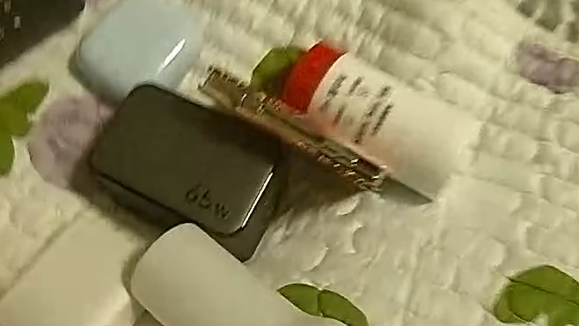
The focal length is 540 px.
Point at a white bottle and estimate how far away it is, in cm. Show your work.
Pixel: (417, 136)
Opposite edges: (291, 69), (466, 166)
Size in the image = √((466 − 291)² + (166 − 69)²) = 200 px
Real size ≈ 7.8 cm
Depth = focal length × real size ÷ size in the image = 540 × 7.8 ÷ 200 = 21.1 cm
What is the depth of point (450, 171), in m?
0.205
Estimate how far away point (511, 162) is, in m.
0.226
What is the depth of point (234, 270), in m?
0.160
